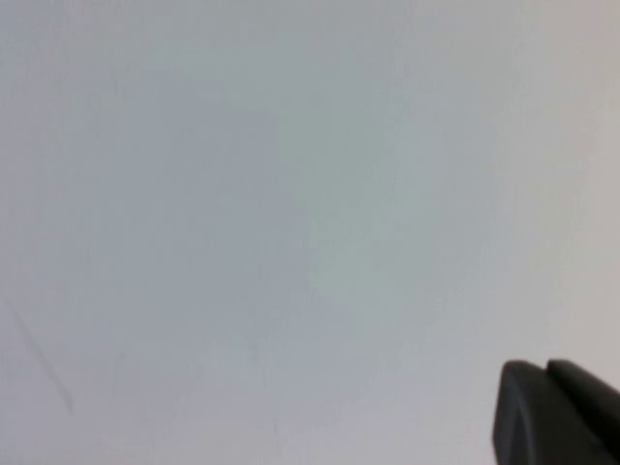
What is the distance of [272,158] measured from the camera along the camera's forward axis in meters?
0.366

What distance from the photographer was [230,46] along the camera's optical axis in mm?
351

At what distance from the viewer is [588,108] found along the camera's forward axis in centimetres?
35.5

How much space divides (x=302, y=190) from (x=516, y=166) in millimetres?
133

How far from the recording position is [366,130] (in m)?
0.363

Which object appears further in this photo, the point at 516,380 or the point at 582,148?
the point at 582,148

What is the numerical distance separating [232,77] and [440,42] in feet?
0.409

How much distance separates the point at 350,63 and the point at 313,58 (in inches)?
0.88

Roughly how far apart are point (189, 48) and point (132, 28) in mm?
35

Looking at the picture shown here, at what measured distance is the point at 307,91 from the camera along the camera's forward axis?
0.360 meters

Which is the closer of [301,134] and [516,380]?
[516,380]

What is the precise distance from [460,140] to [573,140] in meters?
0.067

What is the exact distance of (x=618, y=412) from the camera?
0.093 meters

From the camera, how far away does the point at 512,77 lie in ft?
1.162

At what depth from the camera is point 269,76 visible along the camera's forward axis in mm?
356

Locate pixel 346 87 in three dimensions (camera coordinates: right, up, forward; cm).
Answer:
(2.3, 9.6, 35.9)

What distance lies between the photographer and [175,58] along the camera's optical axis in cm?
35.2

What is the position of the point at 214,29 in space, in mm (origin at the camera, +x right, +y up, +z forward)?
(-55, 128, 350)

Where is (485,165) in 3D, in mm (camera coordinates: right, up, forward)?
(110, 50, 366)

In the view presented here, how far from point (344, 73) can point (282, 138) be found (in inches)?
2.12

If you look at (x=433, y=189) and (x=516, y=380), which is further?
(x=433, y=189)
